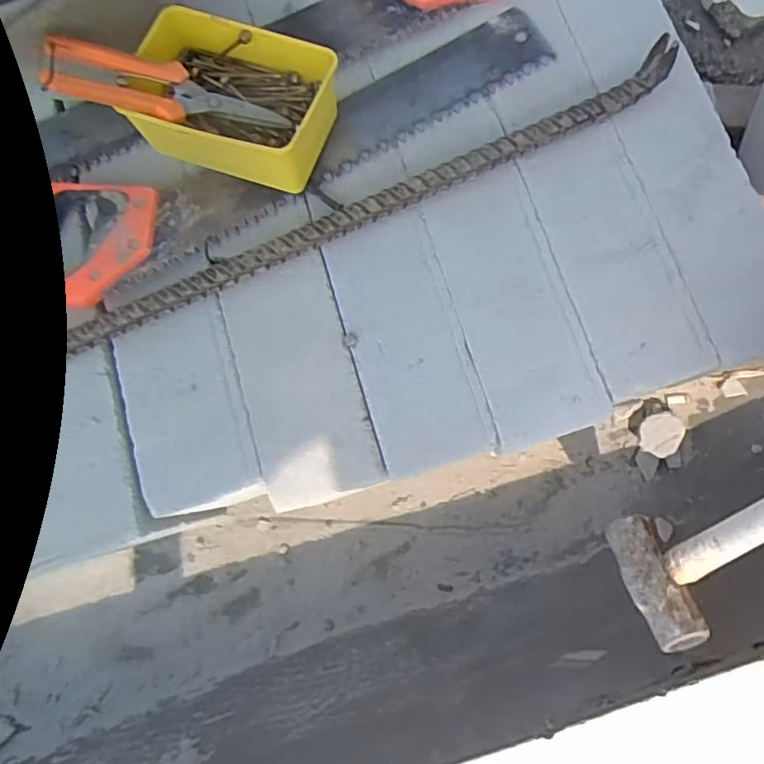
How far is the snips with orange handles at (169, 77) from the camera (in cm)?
50.9
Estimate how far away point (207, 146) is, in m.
0.501
